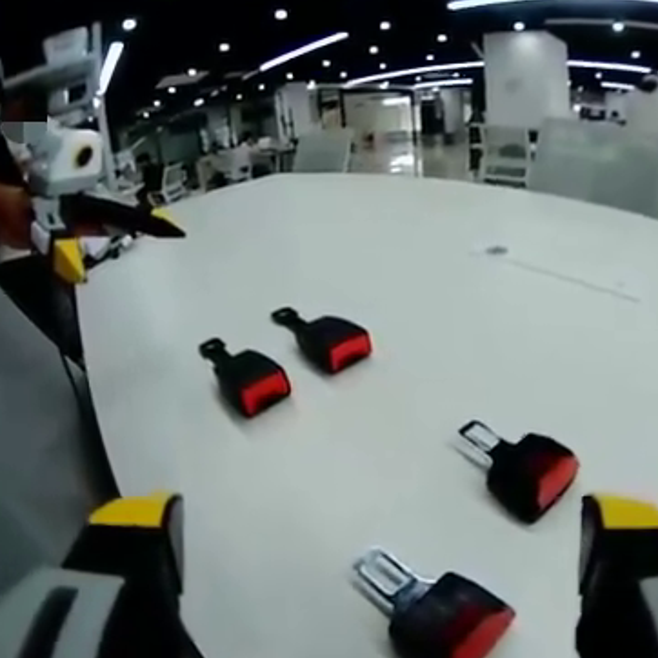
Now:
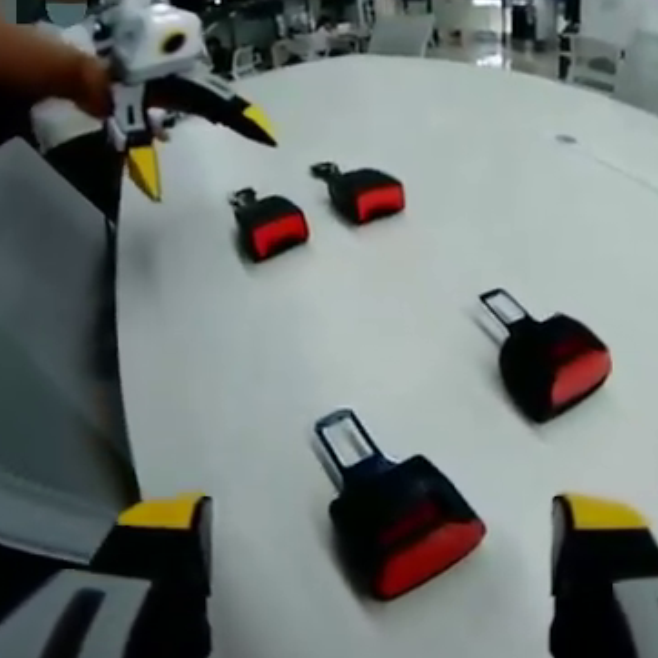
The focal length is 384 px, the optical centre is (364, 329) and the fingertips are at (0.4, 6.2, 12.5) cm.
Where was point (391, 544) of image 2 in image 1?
[451, 637]
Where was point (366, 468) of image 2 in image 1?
[407, 592]
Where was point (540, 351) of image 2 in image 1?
[521, 468]
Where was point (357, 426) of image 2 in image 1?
[389, 560]
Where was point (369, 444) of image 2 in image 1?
[404, 573]
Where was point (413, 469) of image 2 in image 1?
[447, 584]
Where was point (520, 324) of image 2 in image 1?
[498, 449]
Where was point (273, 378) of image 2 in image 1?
[297, 531]
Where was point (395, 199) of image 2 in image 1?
[363, 346]
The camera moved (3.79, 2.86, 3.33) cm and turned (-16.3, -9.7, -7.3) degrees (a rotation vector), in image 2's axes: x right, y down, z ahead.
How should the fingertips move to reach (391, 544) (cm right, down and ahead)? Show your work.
In image 1: (451, 637)
Lens distortion: too large to triangulate
Depth ≈ 11.8 cm
Right of the camera ≈ 0.9 cm
Down from the camera ≈ 7.4 cm
From the fingertips = (right, down, depth) - fingertips = (0.9, 7.4, 11.8) - (0.4, 6.2, 12.5) = (0.5, 1.2, -0.7) cm
Would closing now pinch that exact spot? maybe
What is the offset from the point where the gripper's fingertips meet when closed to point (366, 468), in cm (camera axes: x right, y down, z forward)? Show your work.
In image 1: (407, 592)
Lens distortion: large, but it mostly cancels out here
Without the rotation = (407, 592) rotated by (16.3, 9.7, 7.3) degrees = (440, 465)
Disparity in x = 440 - 366 = 74 px
Pixels from centre = 440 - 364 = 76 px
Depth = (focal length * move right - pixels from centre * move ahead) / disparity = (384 * 3.79 - 76 * 3.33) / 74 = (1455.36 - 253.08) / 74 = 1202.28 / 74 = 16.2 cm
Right of the camera ≈ 0.1 cm
Down from the camera ≈ 6.1 cm
From the fingertips = (right, down, depth) - fingertips = (0.1, 6.1, 16.2) - (0.4, 6.2, 12.5) = (-0.3, -0.1, 3.7) cm
Would closing now pinch that exact spot? no
